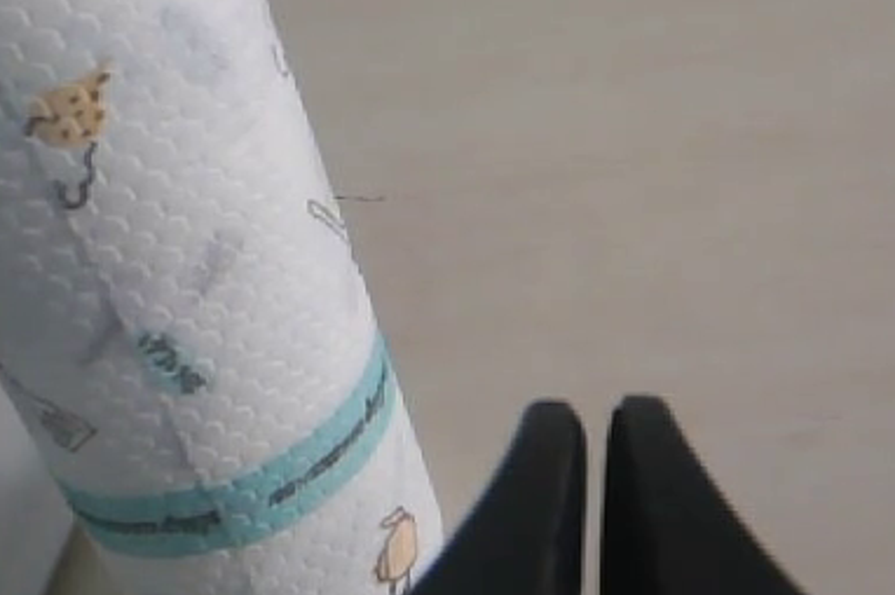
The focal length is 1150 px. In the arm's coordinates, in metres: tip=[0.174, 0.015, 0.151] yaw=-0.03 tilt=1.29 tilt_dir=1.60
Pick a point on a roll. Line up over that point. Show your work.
Roll: pixel (118, 226)
Spot straight below the gripper: below the image
Error right in the image: about -0.097 m
Error up in the image: about 0.094 m
Image right, in the arm's axes = (cos(yaw), sin(yaw)) = (cos(-0.03), sin(-0.03)) = (1.000, -0.030)
Image up, in the arm's axes = (-sin(yaw), cos(yaw)) = (0.030, 1.000)
Move = error right * image right + error up * image up = -0.097 * (1.000, -0.030) + 0.094 * (0.030, 1.000) = (-0.094, 0.097) m
Target = tip + move = (0.174, 0.015) + (-0.094, 0.097) = (0.080, 0.112) m
Distance to move = sqrt((-0.094)^2 + 0.097^2) = 0.135 m
Lined up to begin with (within 0.02 m)? 0.135 >= 0.02, so no
